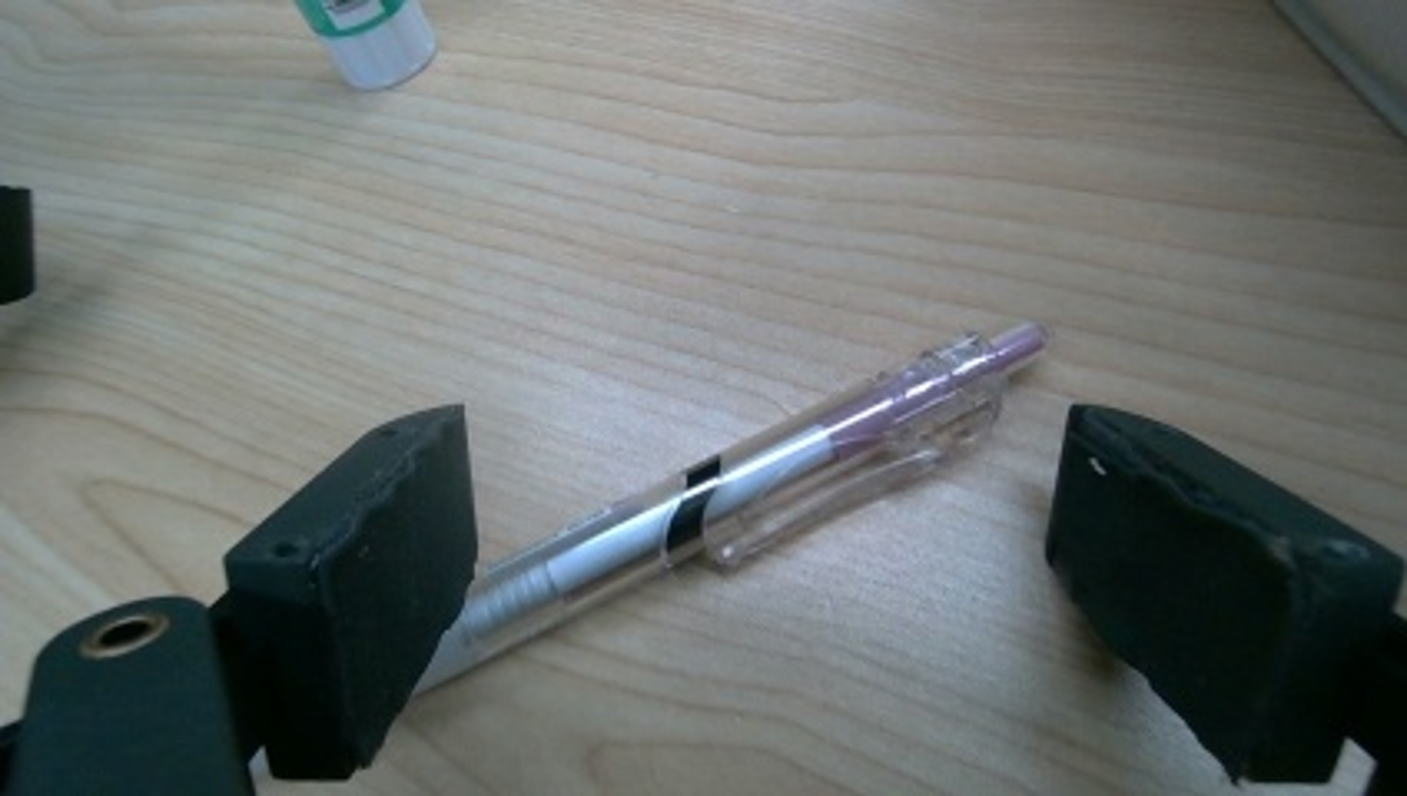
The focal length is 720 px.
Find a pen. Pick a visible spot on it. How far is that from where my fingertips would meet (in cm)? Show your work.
Where the fingertips would meet: at (758, 439), depth: about 11.2 cm
Pen: at (731, 495), depth: about 10.5 cm
Forward = object depth - fingertip depth = 10.5 - 11.2 = -0.7 cm
Right of the fingertips: about -0.4 cm
Down from the fingertips: about 0.8 cm
Total distance = sqrt(forward^2 + right^2 + down^2) = sqrt((-0.7)^2 + (-0.4)^2 + 0.8^2) = 1.1 cm
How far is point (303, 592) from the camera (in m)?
0.060
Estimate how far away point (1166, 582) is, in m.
0.069
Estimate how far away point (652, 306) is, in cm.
13.1
